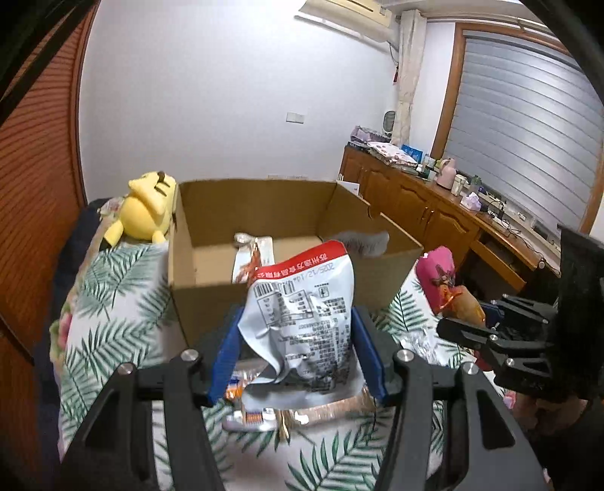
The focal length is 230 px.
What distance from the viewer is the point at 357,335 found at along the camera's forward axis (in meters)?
0.105

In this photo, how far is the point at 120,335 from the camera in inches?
8.64

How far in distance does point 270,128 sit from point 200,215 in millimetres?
1797

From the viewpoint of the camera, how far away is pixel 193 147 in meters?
1.666

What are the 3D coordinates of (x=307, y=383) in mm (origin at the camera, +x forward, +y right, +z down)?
(102, 3, 65)

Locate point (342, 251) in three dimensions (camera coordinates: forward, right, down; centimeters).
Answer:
(12.8, 2.4, 0.0)

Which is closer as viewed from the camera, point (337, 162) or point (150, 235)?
point (150, 235)

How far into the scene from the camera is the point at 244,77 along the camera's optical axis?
1.466m

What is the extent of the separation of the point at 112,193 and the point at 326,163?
7.023 ft

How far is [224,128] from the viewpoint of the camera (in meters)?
1.683

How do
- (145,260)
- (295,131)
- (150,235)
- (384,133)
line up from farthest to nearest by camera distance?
(384,133) → (295,131) → (150,235) → (145,260)

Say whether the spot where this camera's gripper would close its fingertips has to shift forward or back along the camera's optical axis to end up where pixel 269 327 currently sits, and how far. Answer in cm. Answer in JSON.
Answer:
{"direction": "back", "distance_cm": 2.3}

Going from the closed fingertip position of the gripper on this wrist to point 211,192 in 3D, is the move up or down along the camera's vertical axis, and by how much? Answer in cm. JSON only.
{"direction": "up", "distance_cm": 13.3}

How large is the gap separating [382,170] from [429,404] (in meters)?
2.006

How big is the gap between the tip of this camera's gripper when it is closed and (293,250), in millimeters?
323

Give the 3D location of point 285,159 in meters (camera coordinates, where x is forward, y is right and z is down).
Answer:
(2.087, -0.140, -0.873)

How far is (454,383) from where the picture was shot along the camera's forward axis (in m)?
0.062

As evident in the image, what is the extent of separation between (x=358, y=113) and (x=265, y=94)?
0.984m

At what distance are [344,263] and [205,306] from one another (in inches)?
5.01

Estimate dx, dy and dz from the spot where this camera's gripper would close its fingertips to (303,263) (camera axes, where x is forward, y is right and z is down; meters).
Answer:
(-0.002, 0.002, -0.028)

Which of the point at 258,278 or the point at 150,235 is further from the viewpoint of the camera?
the point at 150,235

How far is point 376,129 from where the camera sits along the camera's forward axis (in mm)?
2211

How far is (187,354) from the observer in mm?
76

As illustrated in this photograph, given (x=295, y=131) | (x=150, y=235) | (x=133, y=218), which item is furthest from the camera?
(x=295, y=131)

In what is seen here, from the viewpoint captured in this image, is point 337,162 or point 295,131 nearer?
point 295,131

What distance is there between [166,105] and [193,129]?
13.10 inches

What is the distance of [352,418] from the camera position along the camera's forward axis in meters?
0.205
